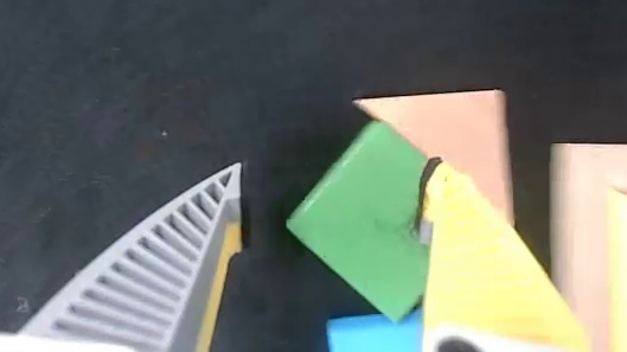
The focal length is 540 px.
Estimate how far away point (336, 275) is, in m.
0.137
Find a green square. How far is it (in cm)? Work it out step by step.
Location: (364, 223)
Opposite edges: (339, 276), (421, 179)
Span in pixels = sqrt((421 - 339)^2 + (276 - 179)^2) = 127 px
Actual span: about 3.1 cm
Distance = focal length * actual span / span in pixels = 540 * 3.1 / 127 = 13.2 cm
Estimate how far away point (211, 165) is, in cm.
13.8
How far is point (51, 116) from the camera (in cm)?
14.0
